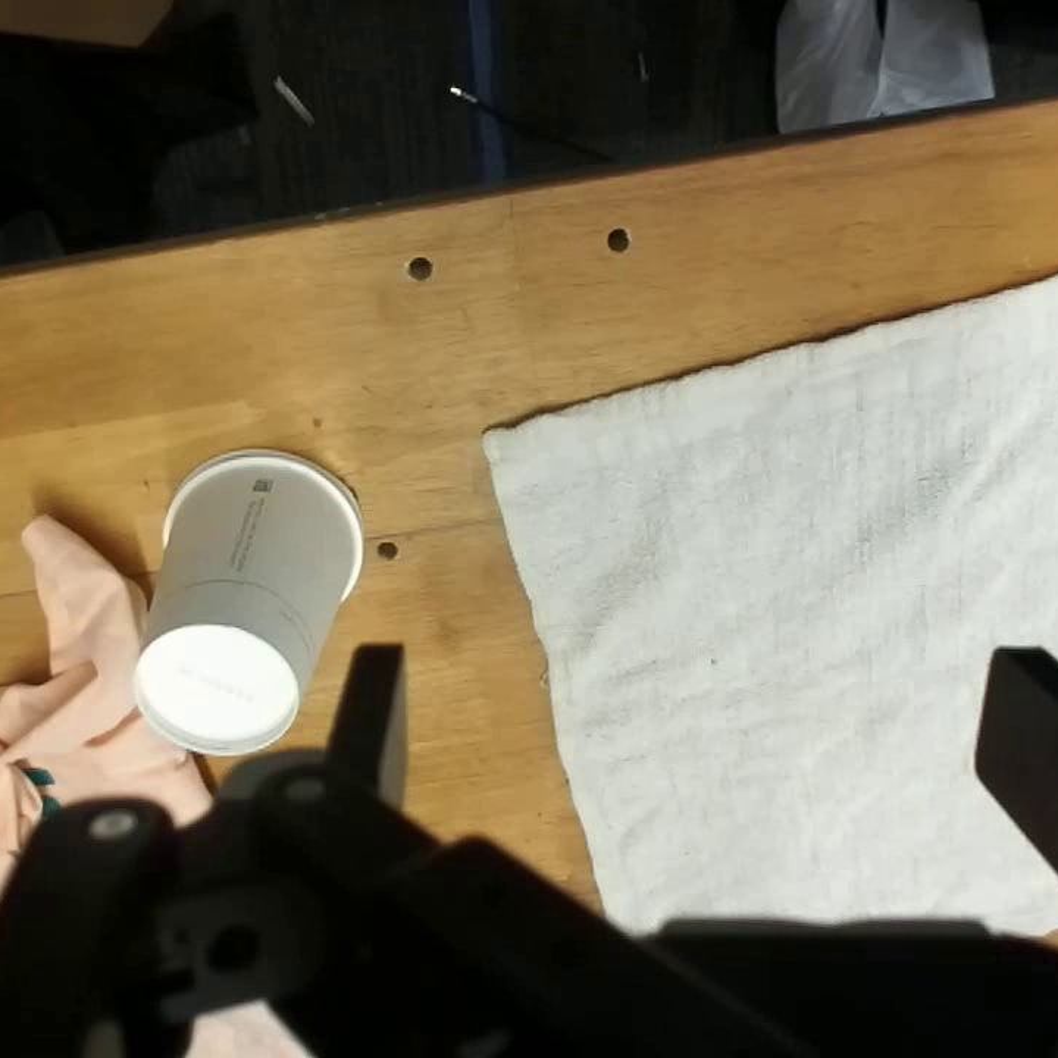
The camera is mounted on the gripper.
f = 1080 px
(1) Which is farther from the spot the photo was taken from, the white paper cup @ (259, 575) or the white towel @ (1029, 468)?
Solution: white towel
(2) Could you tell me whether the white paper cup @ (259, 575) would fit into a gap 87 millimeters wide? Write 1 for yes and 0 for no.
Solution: 1
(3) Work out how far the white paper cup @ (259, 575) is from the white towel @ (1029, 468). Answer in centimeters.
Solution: 33.9
